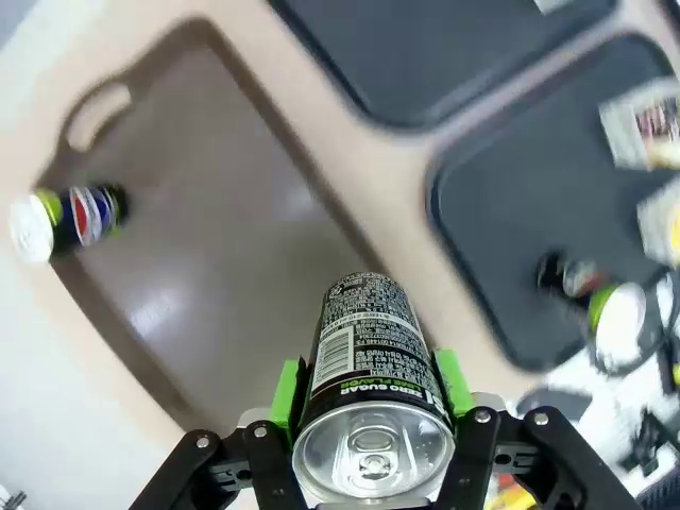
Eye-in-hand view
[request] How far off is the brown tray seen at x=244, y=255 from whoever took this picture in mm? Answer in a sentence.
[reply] The estimated depth of the brown tray seen at x=244, y=255 from the camera is 344 millimetres.
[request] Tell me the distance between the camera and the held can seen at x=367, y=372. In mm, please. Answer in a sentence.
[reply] The depth of the held can seen at x=367, y=372 is 116 millimetres.
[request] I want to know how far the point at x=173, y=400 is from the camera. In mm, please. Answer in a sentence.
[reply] The distance from the camera to the point at x=173, y=400 is 385 millimetres.
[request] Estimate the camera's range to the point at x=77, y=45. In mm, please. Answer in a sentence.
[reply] In camera coordinates, the point at x=77, y=45 has a depth of 283 millimetres.
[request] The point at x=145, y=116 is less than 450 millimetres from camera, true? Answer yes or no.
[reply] Yes.
